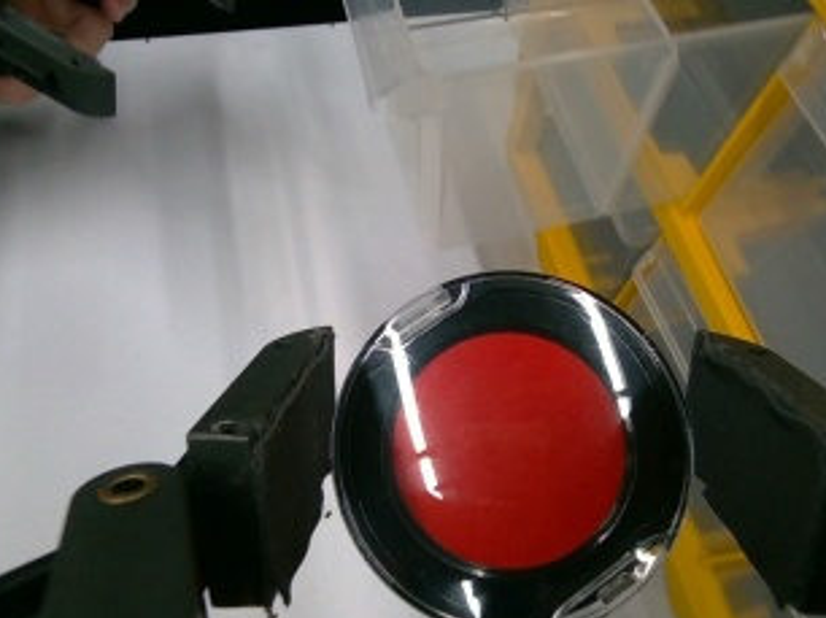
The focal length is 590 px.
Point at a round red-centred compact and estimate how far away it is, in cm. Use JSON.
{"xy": [514, 446], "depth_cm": 8.4}
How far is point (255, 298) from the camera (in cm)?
32.4
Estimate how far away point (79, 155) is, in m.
0.357
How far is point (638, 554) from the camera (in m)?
0.078
